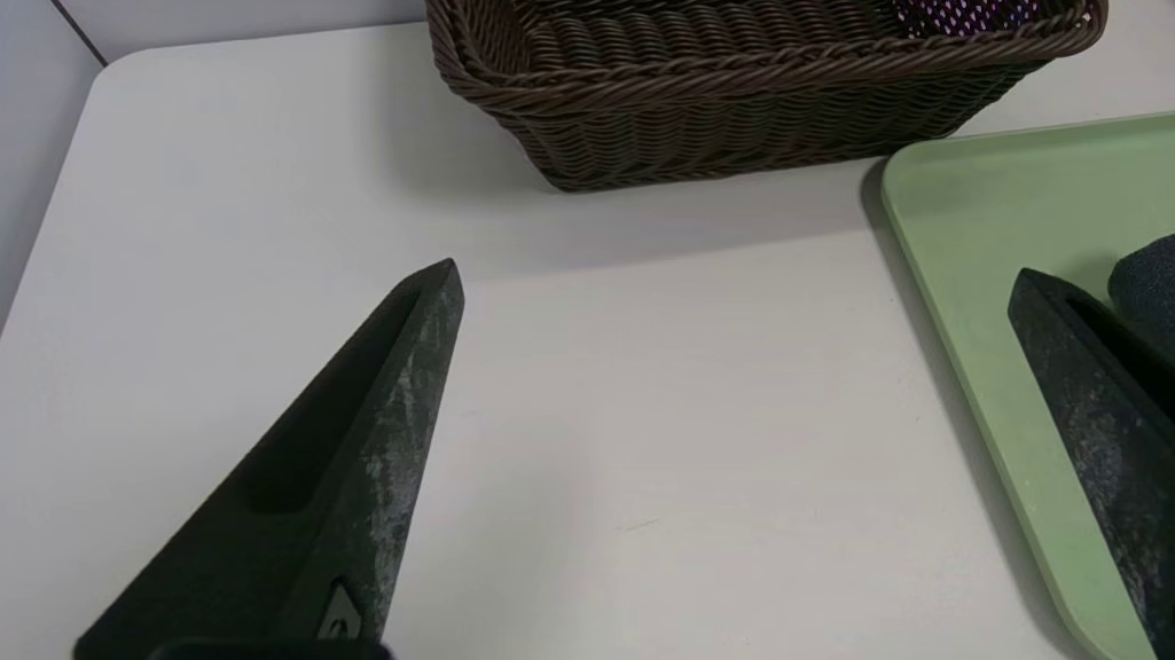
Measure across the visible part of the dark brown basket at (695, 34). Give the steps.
Real size ≈ 28.0 cm
Opposite edges: (433, 41), (1094, 41)
Size in pixels = 1094 - 433 = 661 px
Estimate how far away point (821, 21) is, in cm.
45.6
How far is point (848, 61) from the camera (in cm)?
29.9
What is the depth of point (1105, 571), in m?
0.28
